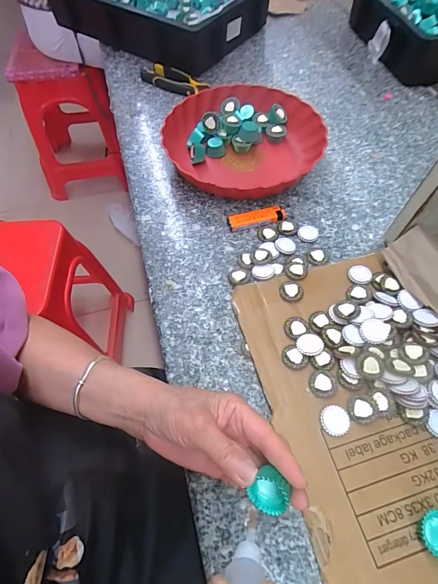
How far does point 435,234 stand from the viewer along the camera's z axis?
0.444 m

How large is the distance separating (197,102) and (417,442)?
0.563 m

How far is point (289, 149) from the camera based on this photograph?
21.58 inches

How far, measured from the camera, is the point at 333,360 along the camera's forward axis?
0.363 m

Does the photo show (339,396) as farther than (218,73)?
No

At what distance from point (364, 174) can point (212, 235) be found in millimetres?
265

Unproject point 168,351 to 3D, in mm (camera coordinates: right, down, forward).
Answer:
(-58, 69, 386)

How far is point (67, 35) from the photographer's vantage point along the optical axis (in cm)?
110.6

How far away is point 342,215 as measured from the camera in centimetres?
48.5

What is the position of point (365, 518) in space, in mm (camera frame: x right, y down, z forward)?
(129, 199, 297)

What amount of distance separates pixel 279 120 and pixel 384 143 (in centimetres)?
17.9

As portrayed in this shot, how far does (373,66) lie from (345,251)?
47.7 cm

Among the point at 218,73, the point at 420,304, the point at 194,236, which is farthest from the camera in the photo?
the point at 218,73

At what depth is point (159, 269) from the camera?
0.444 metres

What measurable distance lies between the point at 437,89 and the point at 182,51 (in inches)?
19.62

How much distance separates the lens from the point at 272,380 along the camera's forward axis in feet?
1.164

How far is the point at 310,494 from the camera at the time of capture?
306 mm

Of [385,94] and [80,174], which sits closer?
[385,94]

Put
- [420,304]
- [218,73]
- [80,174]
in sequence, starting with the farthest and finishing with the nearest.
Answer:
[80,174] > [218,73] > [420,304]

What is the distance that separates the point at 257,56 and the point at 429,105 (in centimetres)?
34.9

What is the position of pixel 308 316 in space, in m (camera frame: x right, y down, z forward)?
(0.104, 0.029, 0.391)

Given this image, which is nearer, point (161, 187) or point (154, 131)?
point (161, 187)

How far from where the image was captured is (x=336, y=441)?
325mm
